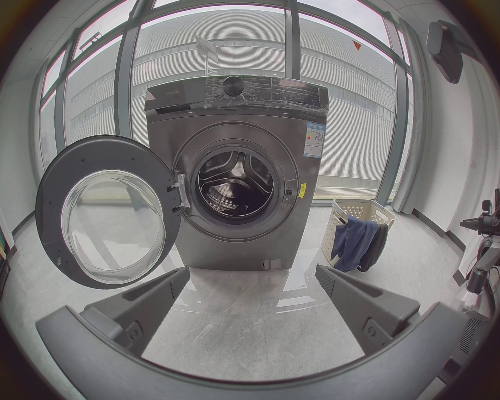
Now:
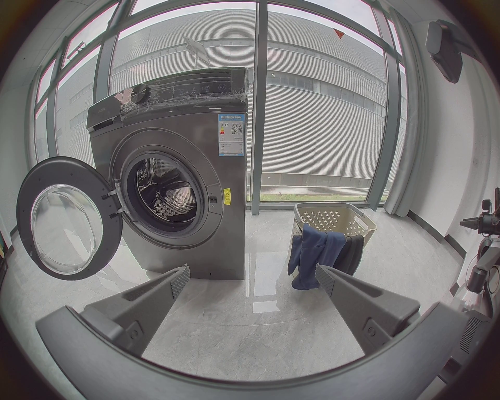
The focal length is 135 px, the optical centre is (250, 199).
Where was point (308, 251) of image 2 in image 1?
[353, 236]
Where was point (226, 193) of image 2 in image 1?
[302, 187]
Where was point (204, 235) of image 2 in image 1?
[270, 226]
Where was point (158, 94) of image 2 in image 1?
[255, 92]
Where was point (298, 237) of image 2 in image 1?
[342, 225]
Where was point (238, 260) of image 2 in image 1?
[293, 248]
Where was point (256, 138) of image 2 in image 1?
hidden
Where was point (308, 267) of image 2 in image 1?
[351, 250]
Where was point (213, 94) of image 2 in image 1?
[307, 105]
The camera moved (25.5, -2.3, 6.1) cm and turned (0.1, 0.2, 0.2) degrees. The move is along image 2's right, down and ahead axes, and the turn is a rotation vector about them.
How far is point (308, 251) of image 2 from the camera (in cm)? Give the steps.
Same point in image 1: (353, 236)
Lens distortion: too large to triangulate
Depth ≈ 45.6 cm
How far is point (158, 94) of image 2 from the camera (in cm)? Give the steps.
Same point in image 1: (255, 92)
Lens distortion: too large to triangulate
Depth ≈ 25.8 cm
